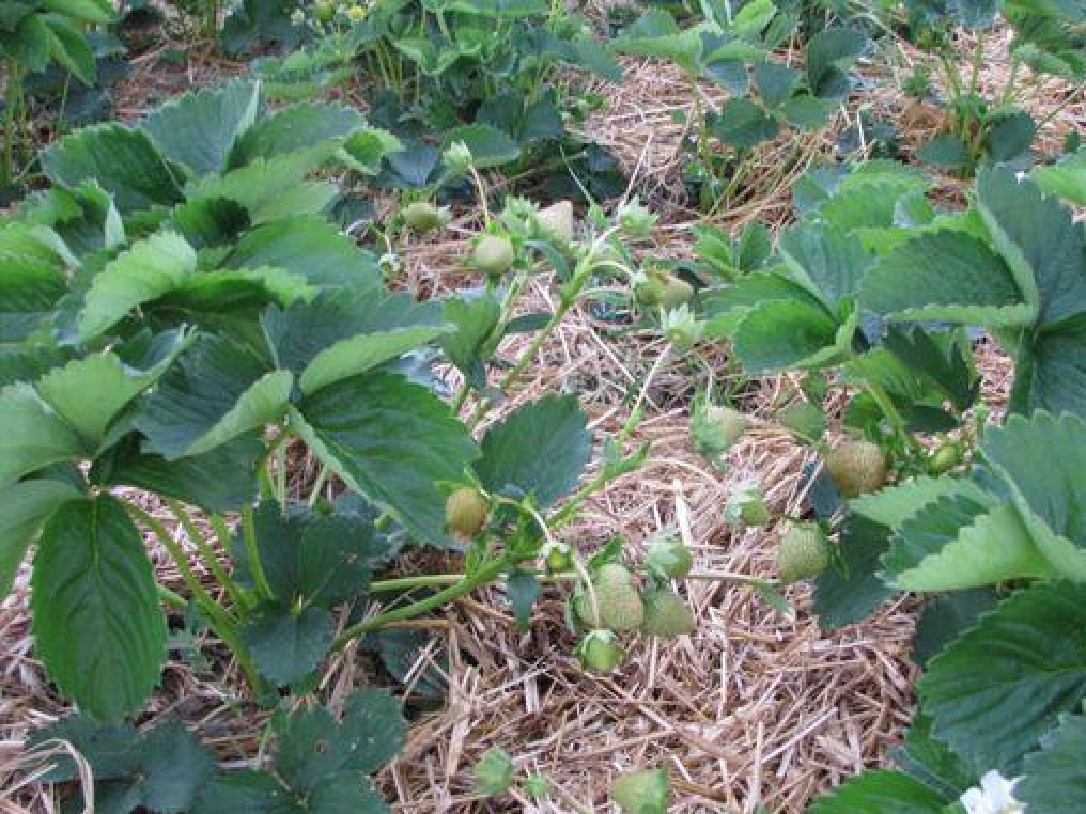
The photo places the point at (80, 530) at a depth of 0.723 m.
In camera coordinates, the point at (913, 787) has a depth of 0.669 m.
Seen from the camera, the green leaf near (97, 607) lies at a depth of 0.722 m.
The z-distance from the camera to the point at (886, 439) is 0.806 m.
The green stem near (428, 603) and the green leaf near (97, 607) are 0.145 m apart.
